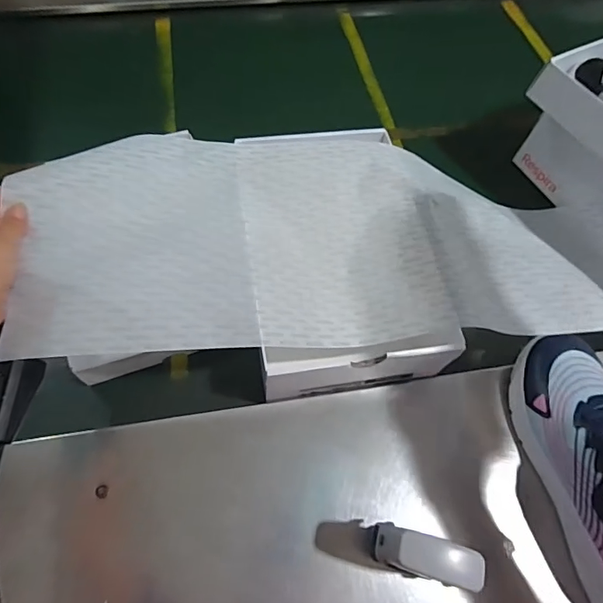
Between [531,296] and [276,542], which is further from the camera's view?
[531,296]

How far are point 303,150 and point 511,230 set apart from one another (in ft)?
0.869

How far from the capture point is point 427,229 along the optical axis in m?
0.487

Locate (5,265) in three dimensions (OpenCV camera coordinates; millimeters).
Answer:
(-245, -31, 358)

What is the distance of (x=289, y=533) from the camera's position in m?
0.438

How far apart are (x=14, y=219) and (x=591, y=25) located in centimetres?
123.7

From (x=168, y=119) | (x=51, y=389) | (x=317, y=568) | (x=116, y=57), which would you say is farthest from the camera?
(x=116, y=57)

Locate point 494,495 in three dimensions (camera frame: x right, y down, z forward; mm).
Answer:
(199, 199, 483)

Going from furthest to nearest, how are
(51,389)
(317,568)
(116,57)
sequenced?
(116,57) > (51,389) > (317,568)

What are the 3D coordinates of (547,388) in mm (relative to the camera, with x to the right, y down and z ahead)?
(246, 86, 466)

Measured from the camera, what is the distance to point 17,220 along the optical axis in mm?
376

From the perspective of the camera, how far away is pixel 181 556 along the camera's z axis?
1.445 feet

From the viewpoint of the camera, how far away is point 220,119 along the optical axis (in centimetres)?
98.1

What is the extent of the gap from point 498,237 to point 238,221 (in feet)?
0.989

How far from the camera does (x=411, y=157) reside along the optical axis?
55.9 centimetres

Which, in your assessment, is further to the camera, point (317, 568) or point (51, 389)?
point (51, 389)

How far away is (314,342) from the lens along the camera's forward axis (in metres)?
0.456

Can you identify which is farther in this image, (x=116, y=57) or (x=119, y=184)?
(x=116, y=57)

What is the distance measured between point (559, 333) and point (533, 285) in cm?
5.7

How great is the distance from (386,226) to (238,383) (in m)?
0.248

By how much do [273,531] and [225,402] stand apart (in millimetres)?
147

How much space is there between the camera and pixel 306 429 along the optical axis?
48.2cm

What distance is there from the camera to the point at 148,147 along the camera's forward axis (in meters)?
0.459
